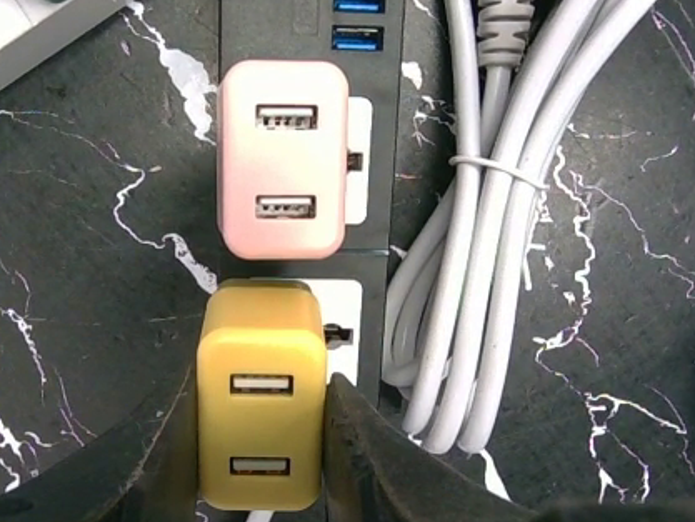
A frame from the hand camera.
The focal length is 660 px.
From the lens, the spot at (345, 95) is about 5.3 inches away.
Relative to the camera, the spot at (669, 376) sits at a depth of 9.5 inches.
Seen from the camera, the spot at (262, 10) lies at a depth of 6.7 inches.
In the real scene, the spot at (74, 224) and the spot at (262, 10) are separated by 3.5 inches, point to point.
